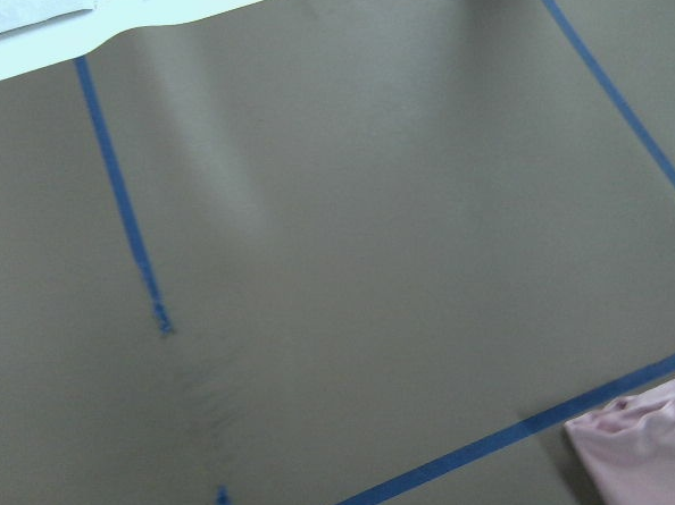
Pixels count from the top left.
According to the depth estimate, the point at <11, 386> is 0.352 m from the camera.
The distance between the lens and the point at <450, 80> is 0.434 m.
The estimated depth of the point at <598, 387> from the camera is 0.352 m.
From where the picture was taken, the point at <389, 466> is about 0.334 m away.
